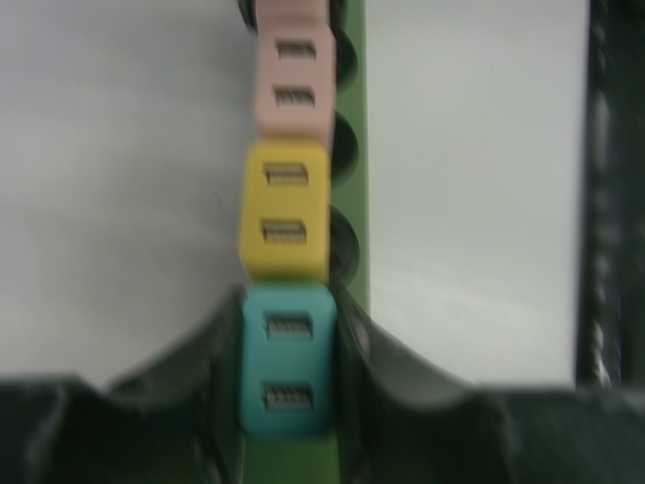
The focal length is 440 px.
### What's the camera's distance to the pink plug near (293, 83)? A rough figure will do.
5 inches from the camera.

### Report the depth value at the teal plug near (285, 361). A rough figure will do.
4 inches or so.

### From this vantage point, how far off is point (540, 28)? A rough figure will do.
Looks like 10 inches.

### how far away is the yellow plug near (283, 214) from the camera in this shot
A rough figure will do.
5 inches from the camera.

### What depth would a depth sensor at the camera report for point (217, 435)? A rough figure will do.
Roughly 3 inches from the viewpoint.

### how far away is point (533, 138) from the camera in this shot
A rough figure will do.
The depth is 9 inches.

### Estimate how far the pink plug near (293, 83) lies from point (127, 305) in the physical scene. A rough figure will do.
I'd say 5 inches.

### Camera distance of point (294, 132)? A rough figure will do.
Roughly 5 inches from the viewpoint.

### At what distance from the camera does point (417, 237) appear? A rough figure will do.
About 8 inches from the camera.

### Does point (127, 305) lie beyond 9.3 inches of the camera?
no

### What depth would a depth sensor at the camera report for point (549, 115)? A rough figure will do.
Around 9 inches.

